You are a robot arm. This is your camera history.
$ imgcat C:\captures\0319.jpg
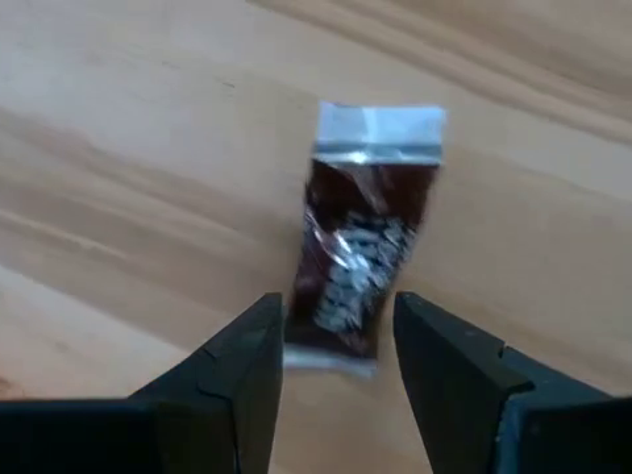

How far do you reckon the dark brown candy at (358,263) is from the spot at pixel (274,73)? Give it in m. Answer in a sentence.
In the real scene, the dark brown candy at (358,263) and the spot at pixel (274,73) are separated by 0.057 m, point to point.
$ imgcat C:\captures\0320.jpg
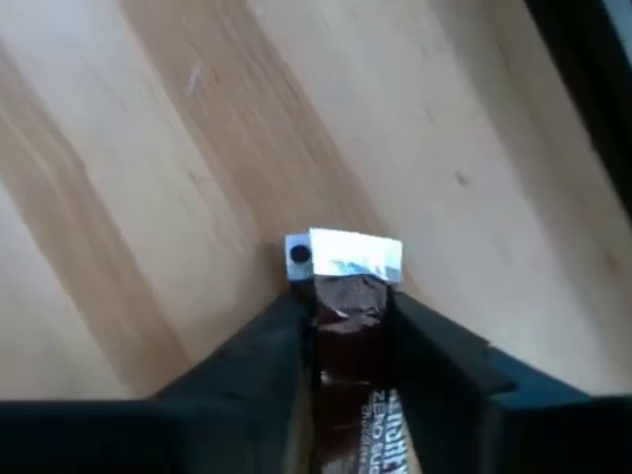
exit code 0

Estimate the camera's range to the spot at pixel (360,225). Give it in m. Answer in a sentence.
The estimated depth of the spot at pixel (360,225) from the camera is 0.090 m.
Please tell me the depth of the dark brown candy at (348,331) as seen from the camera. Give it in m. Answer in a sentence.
Judging by eye, the dark brown candy at (348,331) is 0.084 m from the camera.
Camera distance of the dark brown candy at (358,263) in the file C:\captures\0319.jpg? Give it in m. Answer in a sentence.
The dark brown candy at (358,263) in the file C:\captures\0319.jpg appears at a camera distance of 0.108 m.
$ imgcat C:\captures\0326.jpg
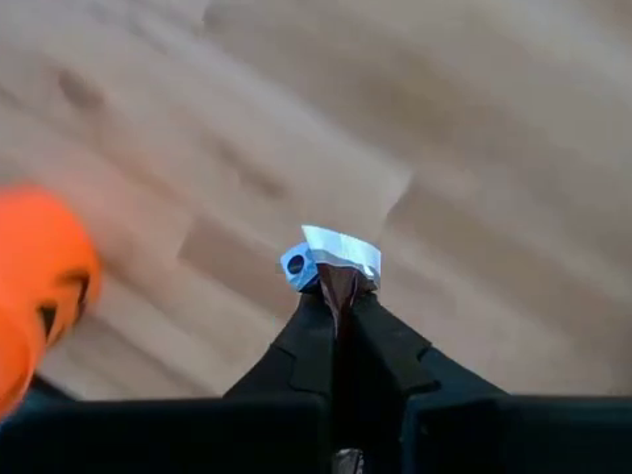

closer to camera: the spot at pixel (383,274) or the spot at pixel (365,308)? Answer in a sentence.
Depth-wise, of the spot at pixel (383,274) and the spot at pixel (365,308), the nearer is the spot at pixel (365,308).
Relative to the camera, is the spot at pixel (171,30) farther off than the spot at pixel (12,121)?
nope
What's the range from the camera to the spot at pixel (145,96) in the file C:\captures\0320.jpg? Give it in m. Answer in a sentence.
The distance between the lens and the spot at pixel (145,96) in the file C:\captures\0320.jpg is 0.082 m.
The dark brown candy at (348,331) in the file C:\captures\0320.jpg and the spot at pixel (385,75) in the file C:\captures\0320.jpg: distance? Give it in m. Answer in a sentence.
The distance separating the dark brown candy at (348,331) in the file C:\captures\0320.jpg and the spot at pixel (385,75) in the file C:\captures\0320.jpg is roughly 0.053 m.
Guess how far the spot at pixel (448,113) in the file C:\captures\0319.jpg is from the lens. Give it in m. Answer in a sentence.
The spot at pixel (448,113) in the file C:\captures\0319.jpg has a depth from the camera of 0.111 m.
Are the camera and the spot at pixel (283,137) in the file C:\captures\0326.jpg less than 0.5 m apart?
yep
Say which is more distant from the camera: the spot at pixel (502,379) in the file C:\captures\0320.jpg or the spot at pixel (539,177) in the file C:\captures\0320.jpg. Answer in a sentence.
Between the spot at pixel (539,177) in the file C:\captures\0320.jpg and the spot at pixel (502,379) in the file C:\captures\0320.jpg, the one that lies farther from the camera is the spot at pixel (539,177) in the file C:\captures\0320.jpg.
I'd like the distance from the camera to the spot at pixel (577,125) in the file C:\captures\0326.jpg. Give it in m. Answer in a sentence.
From the lens, the spot at pixel (577,125) in the file C:\captures\0326.jpg is about 0.215 m away.
